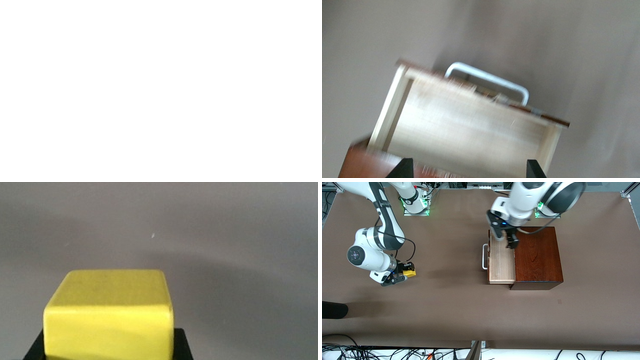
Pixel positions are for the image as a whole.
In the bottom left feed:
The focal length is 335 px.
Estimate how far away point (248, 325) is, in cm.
30.7
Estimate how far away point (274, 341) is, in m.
0.31
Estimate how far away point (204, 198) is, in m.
0.28
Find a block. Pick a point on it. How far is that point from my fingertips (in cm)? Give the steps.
Where the fingertips would meet: at (115, 346), depth ~ 16.4 cm
Block: at (109, 356), depth ~ 12.9 cm
Forward = object depth - fingertip depth = 12.9 - 16.4 = -3.5 cm
Right of the fingertips ~ 0.0 cm
Down from the fingertips ~ -0.8 cm
Total distance = sqrt(forward**2 + right**2 + down**2) = sqrt((-3.5)**2 + 0.0**2 + (-0.8)**2) = 3.6 cm
